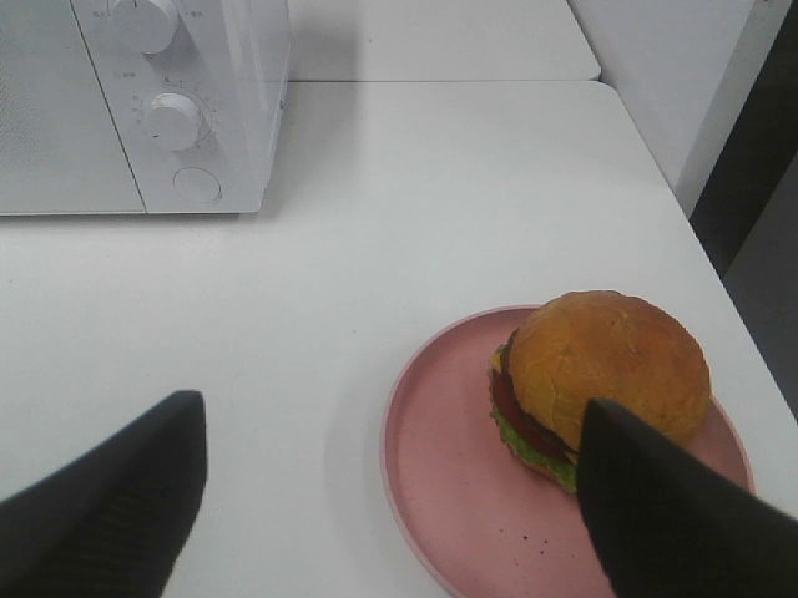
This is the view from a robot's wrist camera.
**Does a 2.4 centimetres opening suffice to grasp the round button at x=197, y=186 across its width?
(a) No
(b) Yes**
a

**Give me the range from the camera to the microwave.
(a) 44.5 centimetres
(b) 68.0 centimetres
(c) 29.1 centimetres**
a

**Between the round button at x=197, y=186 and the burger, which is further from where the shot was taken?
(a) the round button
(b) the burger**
a

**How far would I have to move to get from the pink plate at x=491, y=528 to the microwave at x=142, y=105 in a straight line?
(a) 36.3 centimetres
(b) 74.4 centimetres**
a

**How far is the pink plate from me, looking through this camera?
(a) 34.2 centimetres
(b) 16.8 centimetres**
a

